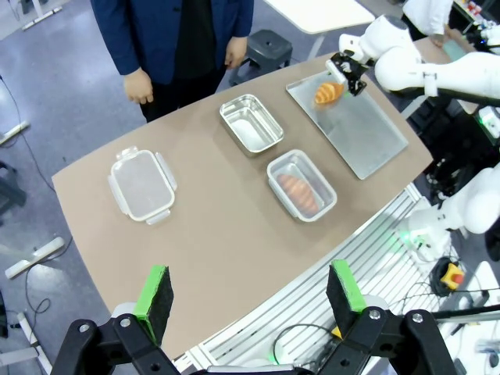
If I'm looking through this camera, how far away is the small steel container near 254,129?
848 millimeters
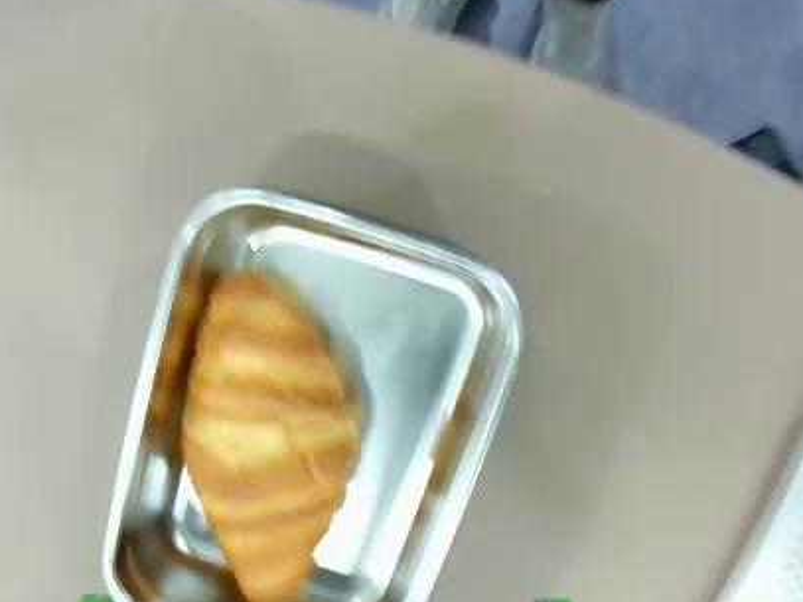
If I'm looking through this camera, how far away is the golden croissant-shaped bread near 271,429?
266 millimeters
